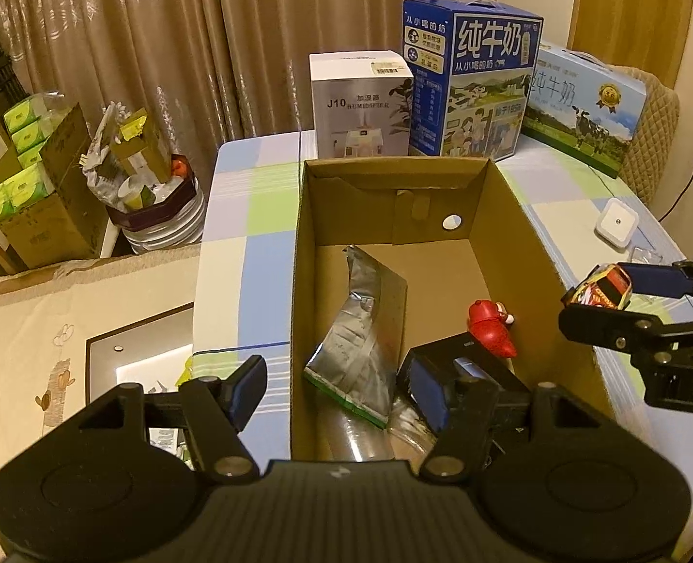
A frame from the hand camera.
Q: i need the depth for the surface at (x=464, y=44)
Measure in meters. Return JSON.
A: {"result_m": 0.369}
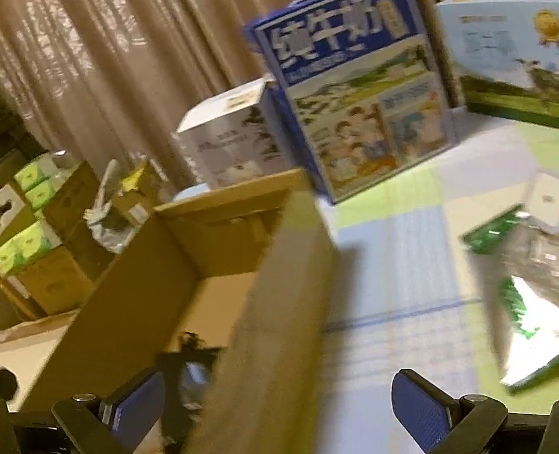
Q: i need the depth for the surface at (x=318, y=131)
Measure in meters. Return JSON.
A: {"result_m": 0.566}
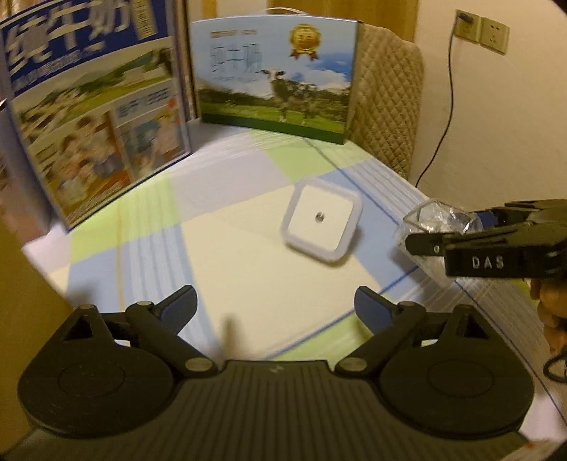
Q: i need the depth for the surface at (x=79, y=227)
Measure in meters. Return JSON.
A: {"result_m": 0.270}
